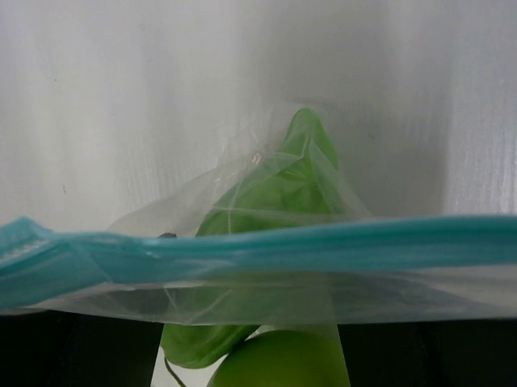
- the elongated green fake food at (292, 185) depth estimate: 0.136 m.
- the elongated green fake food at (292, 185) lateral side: Right.
